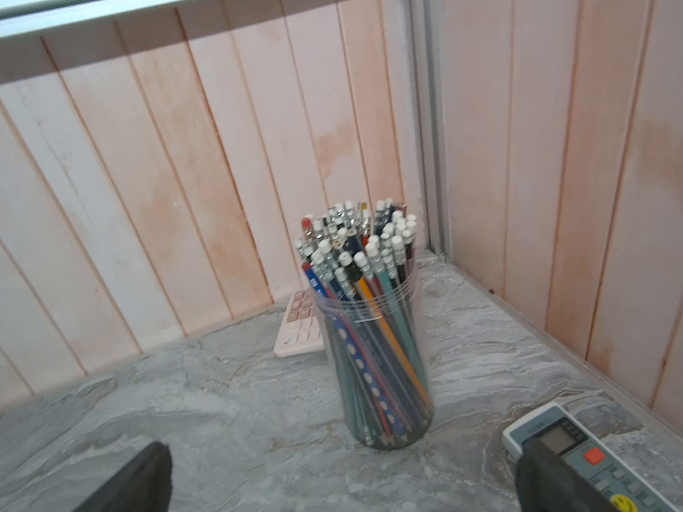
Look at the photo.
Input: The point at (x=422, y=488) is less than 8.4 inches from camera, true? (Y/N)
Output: N
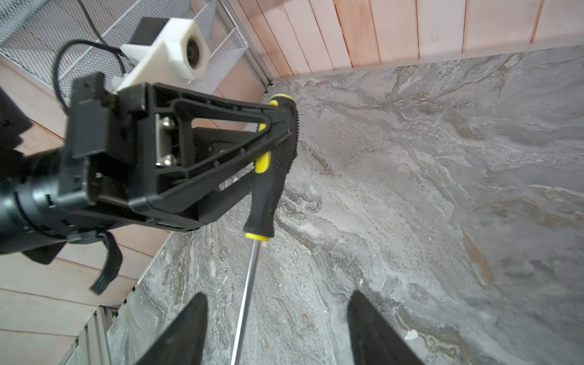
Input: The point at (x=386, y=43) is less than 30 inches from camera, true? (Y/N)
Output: Y
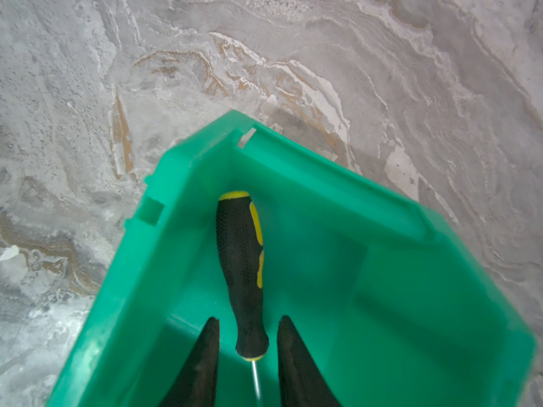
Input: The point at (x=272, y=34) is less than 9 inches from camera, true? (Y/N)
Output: Y
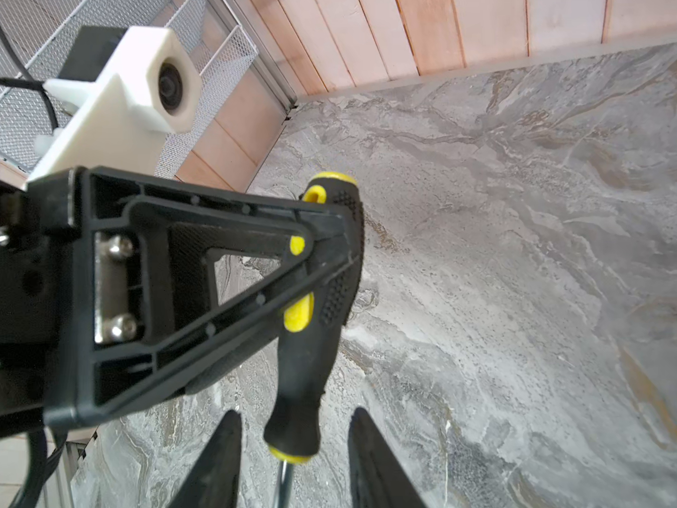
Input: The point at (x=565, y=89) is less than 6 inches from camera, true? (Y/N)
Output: N
